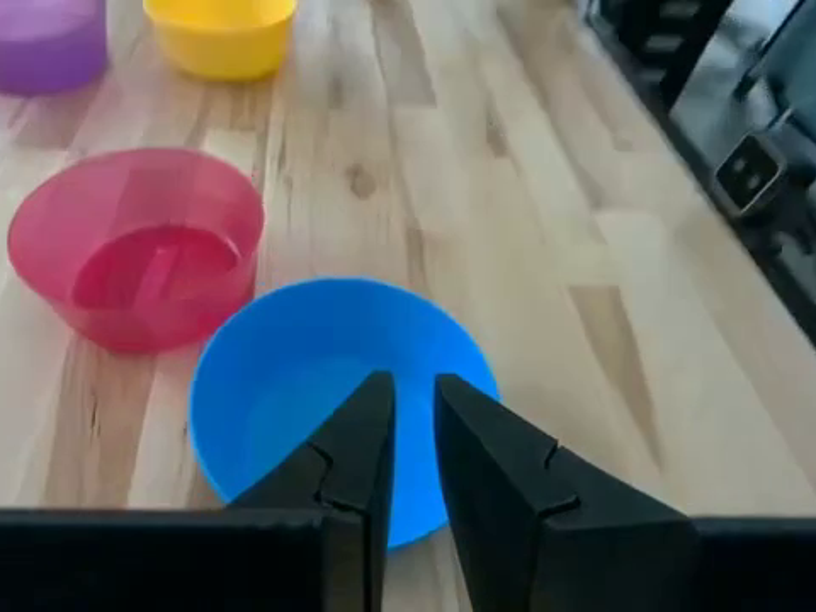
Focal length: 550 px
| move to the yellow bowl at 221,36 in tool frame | Left 0.117 metres, up 0.108 metres and forward 0.350 metres. |
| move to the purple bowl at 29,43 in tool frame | Left 0.242 metres, up 0.101 metres and forward 0.318 metres. |
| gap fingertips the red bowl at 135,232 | 0.267 metres. |
